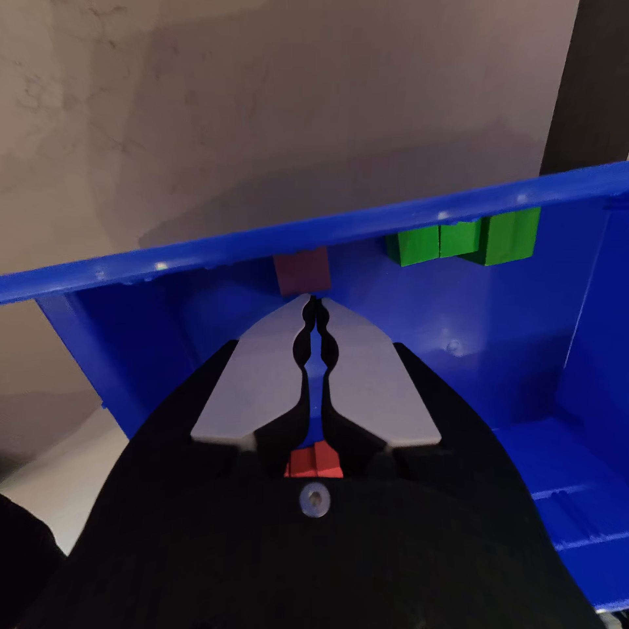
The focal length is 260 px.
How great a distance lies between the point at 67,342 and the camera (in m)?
0.106

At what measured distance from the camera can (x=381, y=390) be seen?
0.254ft

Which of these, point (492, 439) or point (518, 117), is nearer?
point (492, 439)

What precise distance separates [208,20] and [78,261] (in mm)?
118

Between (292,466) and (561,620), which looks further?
(292,466)

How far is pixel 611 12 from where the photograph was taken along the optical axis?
0.117 m

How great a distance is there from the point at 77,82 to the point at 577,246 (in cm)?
27.0

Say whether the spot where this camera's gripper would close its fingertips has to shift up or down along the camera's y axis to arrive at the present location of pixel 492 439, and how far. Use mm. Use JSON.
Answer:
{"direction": "down", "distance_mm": 38}

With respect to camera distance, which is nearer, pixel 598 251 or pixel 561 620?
pixel 561 620

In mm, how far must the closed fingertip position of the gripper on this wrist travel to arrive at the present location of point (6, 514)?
228

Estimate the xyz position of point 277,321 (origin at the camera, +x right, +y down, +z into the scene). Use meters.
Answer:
(-0.015, 0.003, 0.106)

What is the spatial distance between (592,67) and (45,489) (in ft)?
1.435

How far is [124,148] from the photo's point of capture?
0.403 feet

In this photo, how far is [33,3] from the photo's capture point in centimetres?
10.2

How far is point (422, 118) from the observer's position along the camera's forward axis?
128mm

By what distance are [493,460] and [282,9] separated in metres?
0.174

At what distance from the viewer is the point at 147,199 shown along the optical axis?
5.22 inches

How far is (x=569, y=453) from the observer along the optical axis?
0.194 m

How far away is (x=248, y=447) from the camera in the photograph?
6.4cm

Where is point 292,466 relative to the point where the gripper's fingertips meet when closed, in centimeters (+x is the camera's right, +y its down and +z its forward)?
(-1.8, 12.3, 5.6)

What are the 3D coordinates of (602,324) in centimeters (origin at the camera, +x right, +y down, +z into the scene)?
(18.3, 0.6, 16.8)

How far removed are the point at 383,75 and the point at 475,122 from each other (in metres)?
0.051

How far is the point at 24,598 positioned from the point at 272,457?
20.0 centimetres

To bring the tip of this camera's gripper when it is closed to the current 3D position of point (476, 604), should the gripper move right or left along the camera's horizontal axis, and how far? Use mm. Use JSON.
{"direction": "right", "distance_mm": 23}

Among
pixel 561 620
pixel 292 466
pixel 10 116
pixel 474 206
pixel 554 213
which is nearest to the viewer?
pixel 561 620

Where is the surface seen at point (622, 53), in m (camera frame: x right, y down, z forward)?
(0.144, -0.122, 0.123)

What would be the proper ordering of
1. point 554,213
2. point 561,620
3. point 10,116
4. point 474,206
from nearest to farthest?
point 561,620 < point 474,206 < point 10,116 < point 554,213
